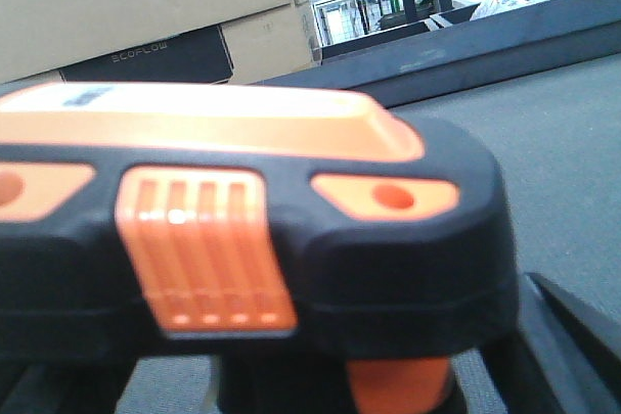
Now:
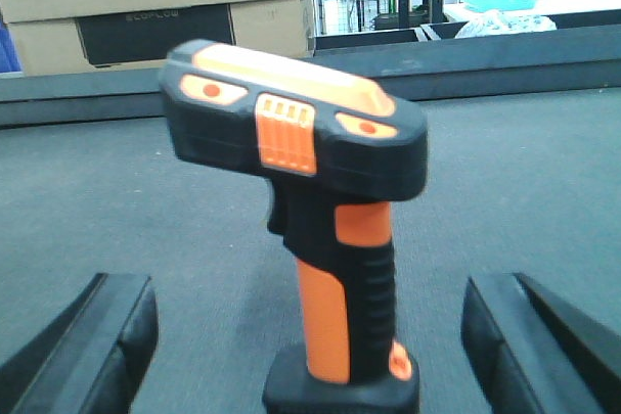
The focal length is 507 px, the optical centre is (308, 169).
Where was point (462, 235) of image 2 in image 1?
[549, 258]
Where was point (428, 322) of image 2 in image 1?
hidden
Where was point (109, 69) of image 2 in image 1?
hidden
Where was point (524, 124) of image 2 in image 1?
[582, 100]
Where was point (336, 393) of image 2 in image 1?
out of view
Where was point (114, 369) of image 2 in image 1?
on the gripper
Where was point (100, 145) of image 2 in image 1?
hidden
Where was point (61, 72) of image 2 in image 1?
hidden
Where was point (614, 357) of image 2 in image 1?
on the gripper
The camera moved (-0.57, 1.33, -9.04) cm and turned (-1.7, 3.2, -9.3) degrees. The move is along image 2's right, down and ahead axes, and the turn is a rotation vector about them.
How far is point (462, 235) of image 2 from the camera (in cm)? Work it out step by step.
In image 1: (549, 258)
Lens distortion: small
Without the rotation = (549, 258) rotated by (1.7, -3.2, 9.3) degrees = (498, 275)
Shift in y = 275 - 235 = 40 px
Pixels from centre = 275 - 169 = 106 px
Depth = (focal length * move down - pixels from centre * move ahead) / shift = (507 * 1.33 - 106 * (-9.04)) / 40 = (674.31 - (-958.24)) / 40 = 1632.55 / 40 = 40.8 cm
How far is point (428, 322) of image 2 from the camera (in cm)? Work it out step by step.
In image 1: hidden, so can't triangulate
Depth by eye ~ 32.1 cm
